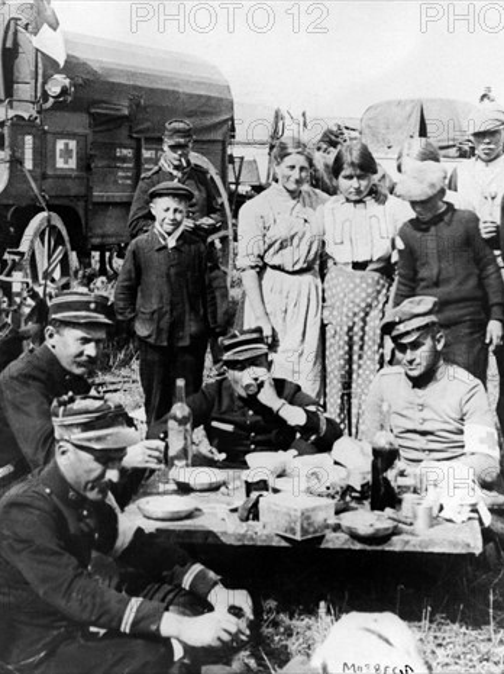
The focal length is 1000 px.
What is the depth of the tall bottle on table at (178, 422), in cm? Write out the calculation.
Edge pixels: (179, 378), (179, 467)
Physical span ≈ 34.5 cm
Apparent span = 467 - 378 = 89 px
Depth = focal length · physical span / apparent span = 1000 · 34.5 / 89 = 387.6 cm
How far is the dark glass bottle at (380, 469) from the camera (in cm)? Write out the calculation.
Edge pixels: (386, 443), (386, 508)
Physical span ≈ 21.4 cm
Apparent span = 508 - 443 = 65 px
Depth = focal length · physical span / apparent span = 1000 · 21.4 / 65 = 329.2 cm
